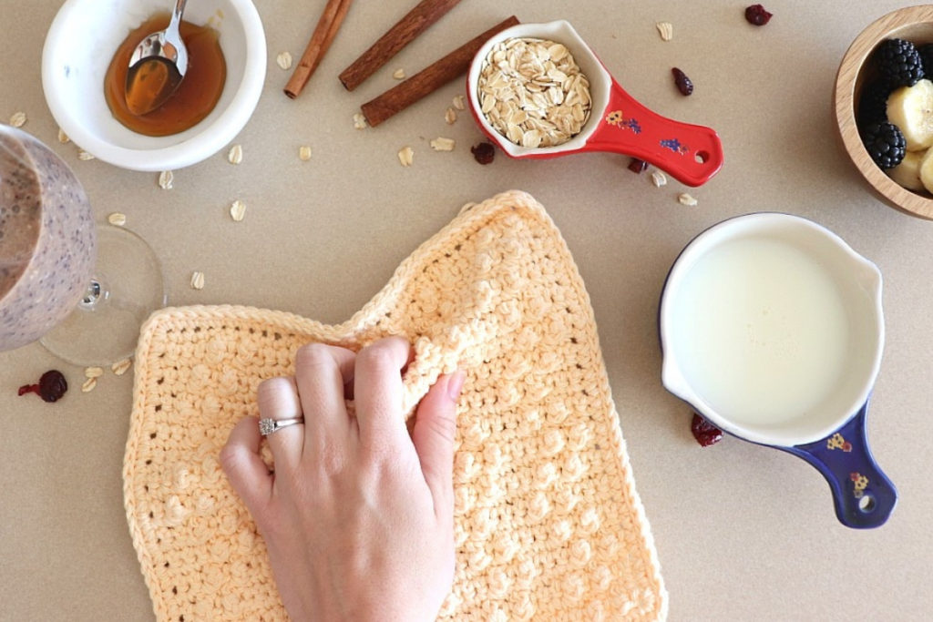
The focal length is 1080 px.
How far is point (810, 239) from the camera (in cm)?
47.8
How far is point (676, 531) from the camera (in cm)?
49.1
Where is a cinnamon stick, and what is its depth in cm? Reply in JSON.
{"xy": [429, 78], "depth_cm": 49.7}
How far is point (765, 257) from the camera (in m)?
0.49
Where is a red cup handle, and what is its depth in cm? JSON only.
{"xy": [657, 140], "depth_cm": 48.0}
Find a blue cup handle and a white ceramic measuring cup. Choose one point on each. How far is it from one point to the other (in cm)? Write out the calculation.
Blue cup handle: at (852, 474), depth ≈ 46.4 cm
White ceramic measuring cup: at (782, 347), depth ≈ 48.4 cm
Offset in the image plane ≈ 5.9 cm
Depth offset = 48.4 - 46.4 = 2.0 cm
Distance = √(offset in the image plane² + depth offset²) = √(5.9² + 2.0²) = 6.2 cm
